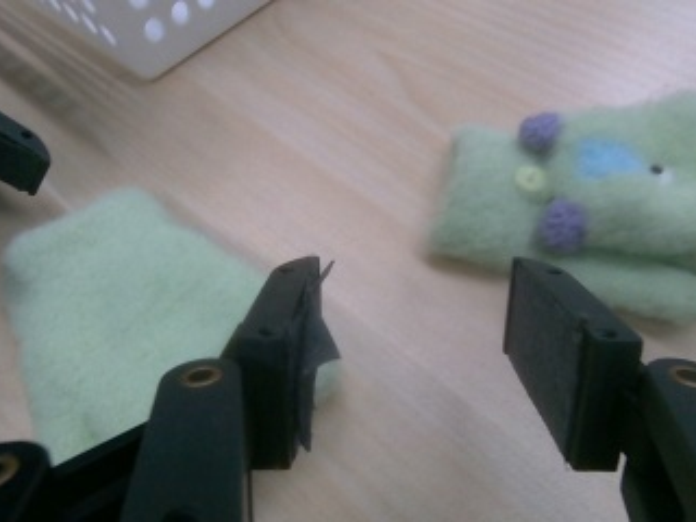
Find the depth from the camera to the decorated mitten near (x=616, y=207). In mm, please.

142 millimetres.

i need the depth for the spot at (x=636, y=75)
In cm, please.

20 centimetres.

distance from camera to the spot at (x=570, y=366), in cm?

7 centimetres.

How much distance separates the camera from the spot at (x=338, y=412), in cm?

15 centimetres.

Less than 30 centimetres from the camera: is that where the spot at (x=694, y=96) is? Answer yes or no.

Yes.

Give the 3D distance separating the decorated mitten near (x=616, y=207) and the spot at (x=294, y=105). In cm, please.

14 centimetres.

